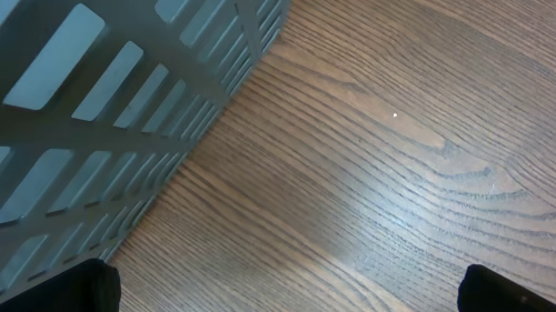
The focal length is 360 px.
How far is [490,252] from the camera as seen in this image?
27.0cm

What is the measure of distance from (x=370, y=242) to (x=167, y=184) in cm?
16.6

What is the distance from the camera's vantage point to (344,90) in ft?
0.935

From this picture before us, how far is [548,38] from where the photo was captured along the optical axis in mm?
275

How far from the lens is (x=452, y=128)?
27.7cm

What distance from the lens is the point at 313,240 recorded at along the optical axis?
0.281 meters

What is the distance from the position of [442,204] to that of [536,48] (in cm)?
14.4

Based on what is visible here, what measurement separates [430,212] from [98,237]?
23.0 centimetres

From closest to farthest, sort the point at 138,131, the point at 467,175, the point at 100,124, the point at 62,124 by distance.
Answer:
the point at 62,124 → the point at 100,124 → the point at 138,131 → the point at 467,175

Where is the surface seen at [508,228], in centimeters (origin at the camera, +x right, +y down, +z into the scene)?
(17.6, 5.5, 27.0)

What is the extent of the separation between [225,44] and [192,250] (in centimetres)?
16.9

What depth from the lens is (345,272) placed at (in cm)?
27.7

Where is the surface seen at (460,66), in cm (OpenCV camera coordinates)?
(14.4, -7.1, 27.9)

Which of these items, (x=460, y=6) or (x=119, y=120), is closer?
(x=119, y=120)

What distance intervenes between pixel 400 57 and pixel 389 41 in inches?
0.60

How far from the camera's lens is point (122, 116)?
0.470 feet

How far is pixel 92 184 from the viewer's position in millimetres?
154

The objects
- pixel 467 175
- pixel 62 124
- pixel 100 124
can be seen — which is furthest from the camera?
pixel 467 175

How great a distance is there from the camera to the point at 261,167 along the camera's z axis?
0.287 m

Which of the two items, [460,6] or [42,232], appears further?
[460,6]

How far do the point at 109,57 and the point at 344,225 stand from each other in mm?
216

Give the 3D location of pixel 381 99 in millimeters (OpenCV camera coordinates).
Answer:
(82, -45, 282)
